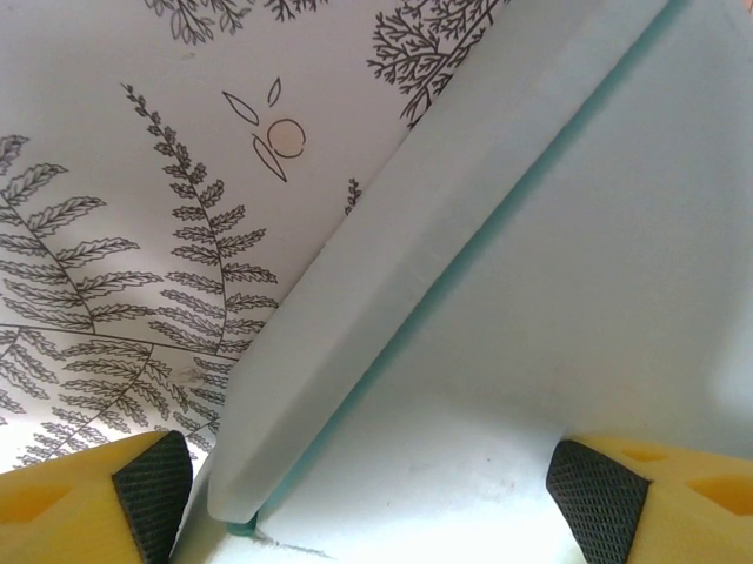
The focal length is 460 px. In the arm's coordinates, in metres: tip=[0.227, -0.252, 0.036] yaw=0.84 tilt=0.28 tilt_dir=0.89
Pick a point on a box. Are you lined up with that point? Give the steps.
Box: pixel (565, 293)
Where the gripper would land: (389, 450)
Error right in the picture ≈ 0.029 m
Error up in the picture ≈ 0.035 m
Picture right, in the arm's axes = (cos(yaw), sin(yaw)) = (cos(0.84), sin(0.84)) = (0.667, 0.745)
Picture up, in the arm's axes = (-sin(yaw), cos(yaw)) = (-0.745, 0.667)
Move = error right · picture right + error up · picture up = 0.029 · (0.667, 0.745) + 0.035 · (-0.745, 0.667) = (-0.007, 0.045) m
Goal = tip + move = (0.227, -0.252) + (-0.007, 0.045) = (0.220, -0.207) m
Distance to move = √((-0.007)² + 0.045²) = 0.046 m
Lined up (within 0.02 m)? 0.046 ≥ 0.02, so no
